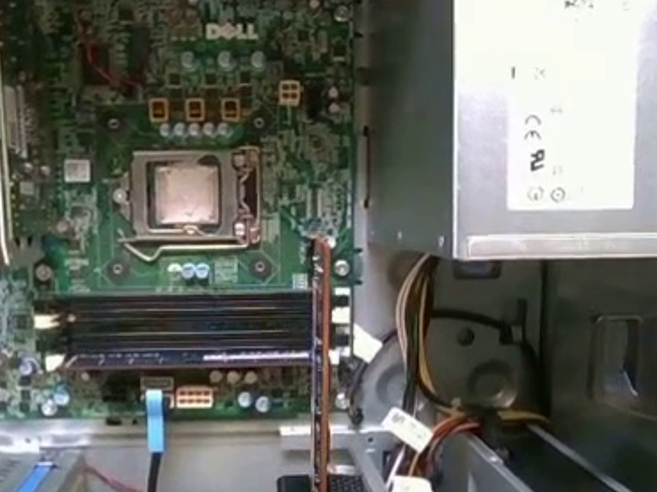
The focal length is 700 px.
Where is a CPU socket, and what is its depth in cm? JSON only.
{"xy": [196, 199], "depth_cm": 36.2}
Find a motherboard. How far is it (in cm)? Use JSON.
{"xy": [121, 155], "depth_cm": 36.4}
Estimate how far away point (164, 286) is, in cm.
37.2
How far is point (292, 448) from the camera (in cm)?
38.8
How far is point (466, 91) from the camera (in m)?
0.23
